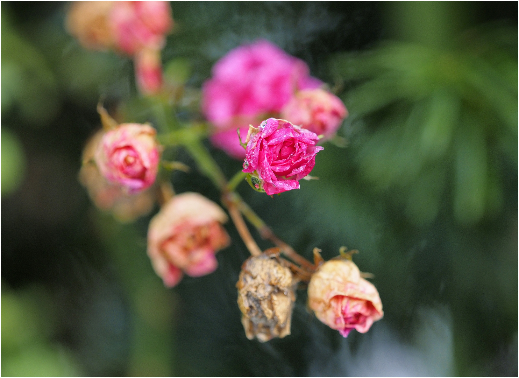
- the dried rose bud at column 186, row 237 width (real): 20 mm
